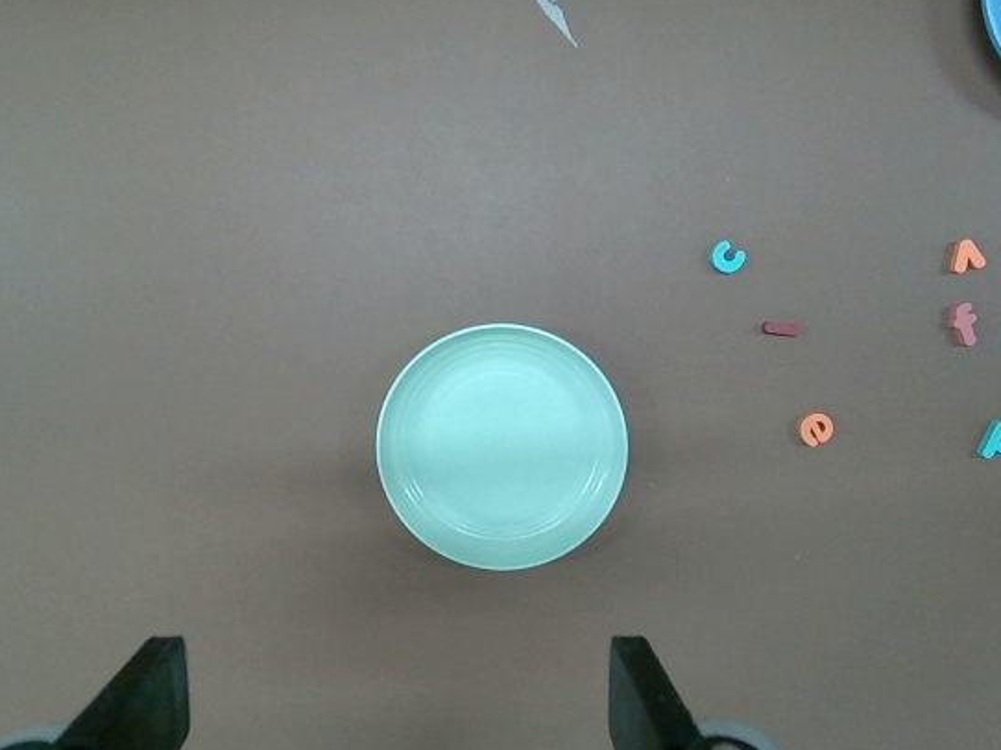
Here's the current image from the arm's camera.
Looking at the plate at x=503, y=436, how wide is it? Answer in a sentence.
The estimated width of the plate at x=503, y=436 is 196 mm.

